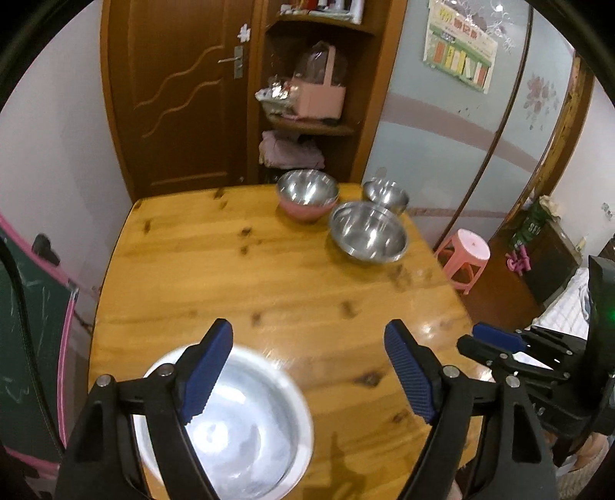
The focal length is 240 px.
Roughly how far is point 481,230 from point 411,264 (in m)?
1.575

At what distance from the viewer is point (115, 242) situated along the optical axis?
1096 mm

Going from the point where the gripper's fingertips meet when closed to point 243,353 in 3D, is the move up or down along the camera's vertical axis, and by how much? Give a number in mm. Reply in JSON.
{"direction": "down", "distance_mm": 82}

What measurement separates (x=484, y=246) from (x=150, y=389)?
1.554 metres

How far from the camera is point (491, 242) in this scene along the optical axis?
1.710m

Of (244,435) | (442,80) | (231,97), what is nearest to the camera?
(244,435)

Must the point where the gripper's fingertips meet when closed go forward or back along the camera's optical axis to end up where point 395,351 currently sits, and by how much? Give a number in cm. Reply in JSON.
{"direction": "back", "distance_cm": 2.7}

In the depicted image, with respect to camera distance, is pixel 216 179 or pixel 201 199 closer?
pixel 201 199

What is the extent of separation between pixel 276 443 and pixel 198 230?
39.0 cm

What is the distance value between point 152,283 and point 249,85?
1.171 meters

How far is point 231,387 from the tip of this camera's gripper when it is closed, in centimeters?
19.0

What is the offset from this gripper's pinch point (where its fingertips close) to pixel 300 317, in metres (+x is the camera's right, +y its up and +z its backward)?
(-0.008, -0.047, -0.213)

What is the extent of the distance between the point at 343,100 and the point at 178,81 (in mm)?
893

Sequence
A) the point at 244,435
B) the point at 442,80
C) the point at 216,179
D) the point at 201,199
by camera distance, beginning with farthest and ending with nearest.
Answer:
the point at 216,179
the point at 442,80
the point at 201,199
the point at 244,435

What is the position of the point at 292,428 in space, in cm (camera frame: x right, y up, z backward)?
(-1.6, -19.6, -22.9)

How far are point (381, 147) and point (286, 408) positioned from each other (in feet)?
2.896

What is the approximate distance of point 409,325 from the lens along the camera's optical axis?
35.1 cm

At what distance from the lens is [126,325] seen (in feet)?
0.942

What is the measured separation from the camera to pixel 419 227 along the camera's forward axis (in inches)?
49.27

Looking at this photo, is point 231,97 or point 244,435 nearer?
point 244,435

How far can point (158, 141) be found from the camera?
3.556 feet

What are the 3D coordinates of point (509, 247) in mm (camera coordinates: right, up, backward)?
(2034, 145, -1719)

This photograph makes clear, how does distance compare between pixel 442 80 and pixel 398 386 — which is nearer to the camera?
pixel 398 386

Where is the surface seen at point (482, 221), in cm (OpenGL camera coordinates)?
(130.0, 29.4, -137.6)

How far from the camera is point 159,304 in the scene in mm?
322

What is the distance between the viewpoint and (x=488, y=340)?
0.160 metres

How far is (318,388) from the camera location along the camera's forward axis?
0.915 ft
